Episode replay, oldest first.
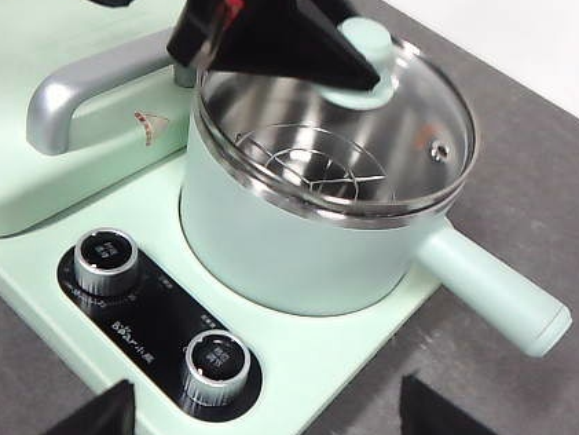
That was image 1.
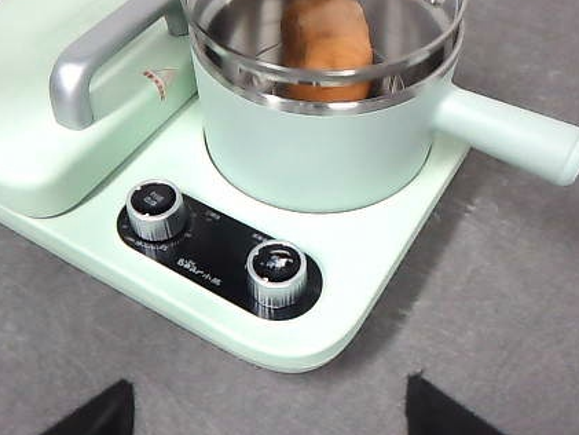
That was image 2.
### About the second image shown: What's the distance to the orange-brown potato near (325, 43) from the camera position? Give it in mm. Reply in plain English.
The distance between the lens and the orange-brown potato near (325, 43) is 355 mm.

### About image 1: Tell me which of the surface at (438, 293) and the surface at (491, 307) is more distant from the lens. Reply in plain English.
Depth comparison of the surface at (438, 293) and the surface at (491, 307): the farther is the surface at (438, 293).

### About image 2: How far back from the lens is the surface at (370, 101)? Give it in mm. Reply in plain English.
The scene depth at the surface at (370, 101) is 318 mm.

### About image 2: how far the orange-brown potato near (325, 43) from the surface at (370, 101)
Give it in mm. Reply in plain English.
The distance from the orange-brown potato near (325, 43) to the surface at (370, 101) is 58 mm.

